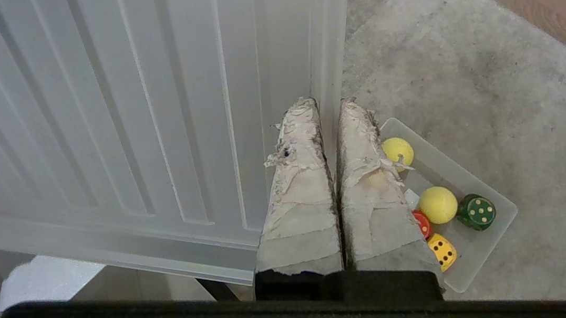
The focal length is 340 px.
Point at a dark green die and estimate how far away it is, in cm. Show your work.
Pixel: (476, 211)
Edge pixels: (470, 227), (483, 197)
Apparent size = √((483 − 470)² + (227 − 197)²) = 33 px
True size ≈ 5.8 cm
Distance from the camera = focal length × true size / apparent size = 340 × 5.8 / 33 = 59.8 cm
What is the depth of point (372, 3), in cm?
80.3
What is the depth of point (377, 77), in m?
0.736
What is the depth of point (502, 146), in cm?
66.6
